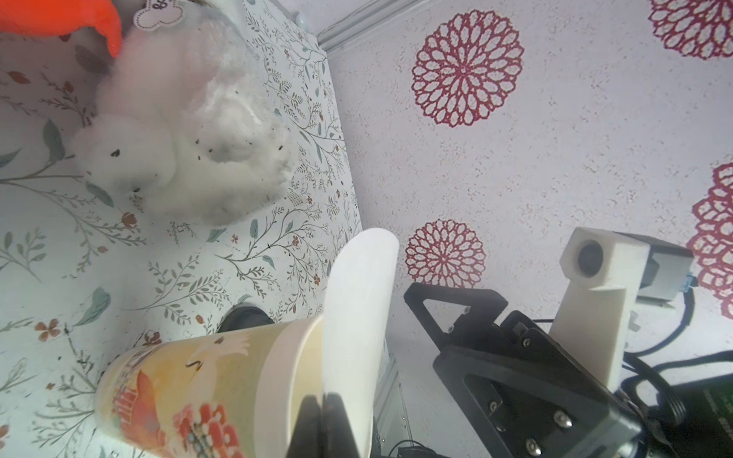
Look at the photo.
Compute the depth of the surface at 247,79 in camera coordinates.
a. 3.1 inches
b. 4.8 inches
c. 11.2 inches
d. 7.3 inches
-> d
In this image, which is closer: the surface at 146,194 or the surface at 230,102?
a. the surface at 146,194
b. the surface at 230,102
-> b
Find the depth of the surface at 208,388.
a. 5.2 inches
b. 9.1 inches
-> a
camera to the surface at 167,256 distance pls
a. 3.4 inches
b. 9.5 inches
c. 5.7 inches
-> b
Distance of the surface at 240,278 from the lens?
a. 12.4 inches
b. 37.2 inches
c. 21.5 inches
d. 64.5 inches
-> a
The surface at 240,278 and the surface at 146,194: distance?
a. 2.6 inches
b. 5.5 inches
c. 1.2 inches
d. 0.6 inches
-> b
